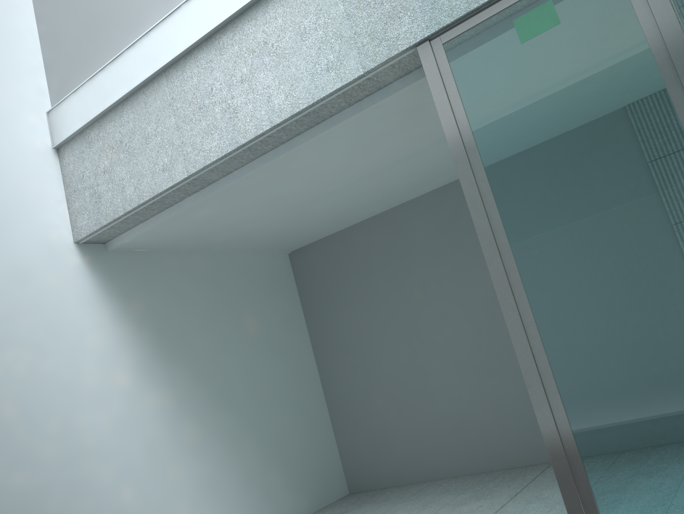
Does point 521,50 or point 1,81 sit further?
point 1,81

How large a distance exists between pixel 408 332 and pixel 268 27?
262 centimetres

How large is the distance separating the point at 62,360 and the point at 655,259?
3.01 meters

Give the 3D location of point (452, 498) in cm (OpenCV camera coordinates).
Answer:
(67, 147, 399)

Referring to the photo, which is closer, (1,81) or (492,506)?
(492,506)

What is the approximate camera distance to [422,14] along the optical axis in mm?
2533

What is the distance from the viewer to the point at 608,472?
2.17 m

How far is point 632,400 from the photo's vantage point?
2129mm

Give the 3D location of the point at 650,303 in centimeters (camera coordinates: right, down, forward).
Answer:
(100, 15, 210)

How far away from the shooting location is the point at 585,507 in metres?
2.21

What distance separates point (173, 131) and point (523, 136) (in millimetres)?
1873

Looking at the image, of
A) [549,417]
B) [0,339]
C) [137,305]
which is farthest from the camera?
[137,305]

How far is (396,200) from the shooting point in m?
4.75

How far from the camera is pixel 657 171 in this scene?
6.83 feet

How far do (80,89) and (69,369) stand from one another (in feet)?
5.37

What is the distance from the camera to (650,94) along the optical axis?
2094mm

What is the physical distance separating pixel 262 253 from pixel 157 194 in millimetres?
1828

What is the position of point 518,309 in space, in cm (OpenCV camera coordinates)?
(64, 19, 234)

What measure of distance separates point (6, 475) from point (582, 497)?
2.63 metres

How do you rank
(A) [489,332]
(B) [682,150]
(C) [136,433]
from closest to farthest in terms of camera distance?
1. (B) [682,150]
2. (C) [136,433]
3. (A) [489,332]

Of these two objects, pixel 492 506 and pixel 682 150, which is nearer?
pixel 682 150

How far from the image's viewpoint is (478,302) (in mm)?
4530

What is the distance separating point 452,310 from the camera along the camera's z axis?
183 inches
